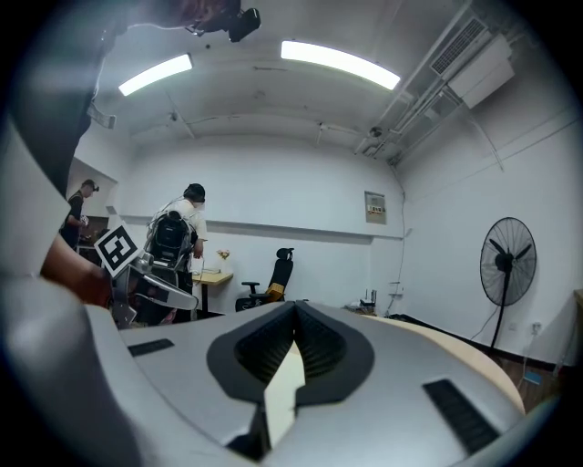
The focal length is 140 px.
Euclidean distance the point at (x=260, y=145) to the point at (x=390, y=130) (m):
2.11
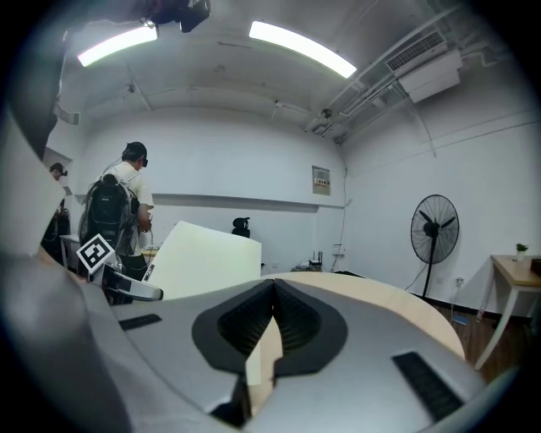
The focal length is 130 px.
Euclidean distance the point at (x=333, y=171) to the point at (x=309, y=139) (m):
0.80
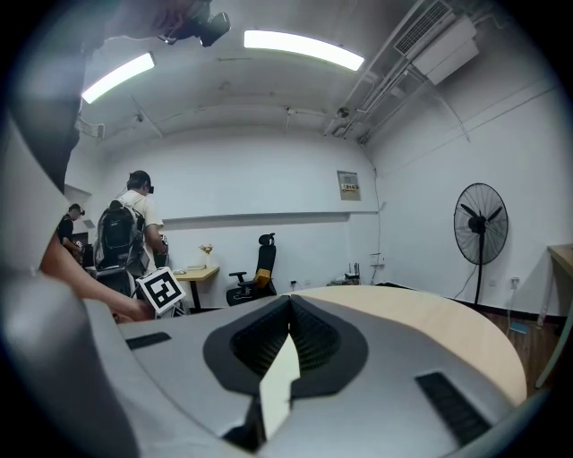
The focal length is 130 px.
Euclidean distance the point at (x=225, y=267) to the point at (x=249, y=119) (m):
2.39
